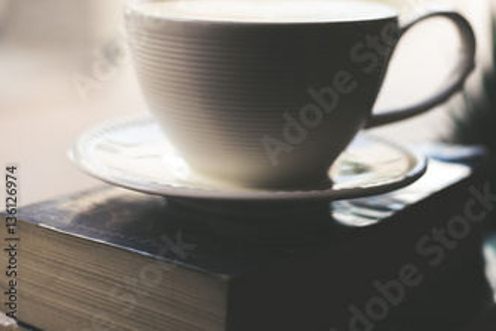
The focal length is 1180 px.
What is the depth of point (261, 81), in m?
0.436
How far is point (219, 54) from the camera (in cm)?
43.3
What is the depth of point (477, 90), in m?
0.739
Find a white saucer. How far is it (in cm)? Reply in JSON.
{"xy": [174, 175], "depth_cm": 46.4}
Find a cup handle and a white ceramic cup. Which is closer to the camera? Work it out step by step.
Cup handle: pixel (453, 77), depth ≈ 51.8 cm
White ceramic cup: pixel (270, 80), depth ≈ 43.7 cm
Comparison: 43.7 < 51.8
Answer: white ceramic cup
